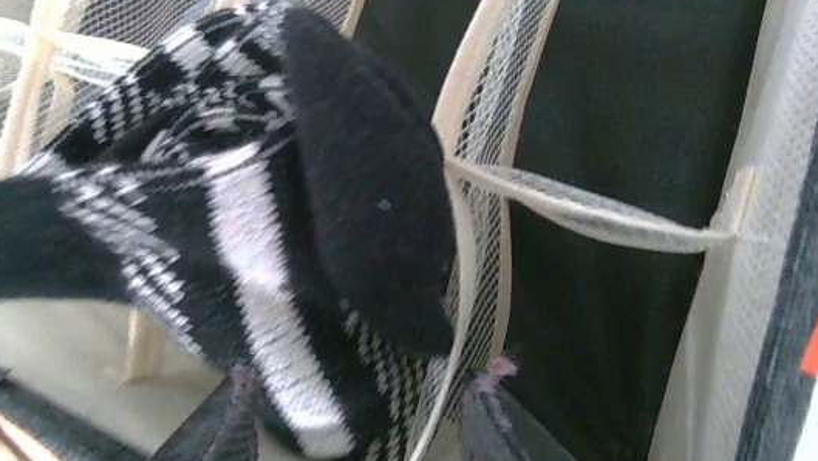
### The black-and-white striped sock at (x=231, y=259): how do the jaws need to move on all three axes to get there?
Move the gripper 2.2 centimeters to the left, 1.4 centimeters up and 1.9 centimeters forward.

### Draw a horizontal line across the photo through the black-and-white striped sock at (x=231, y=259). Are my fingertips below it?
Yes.

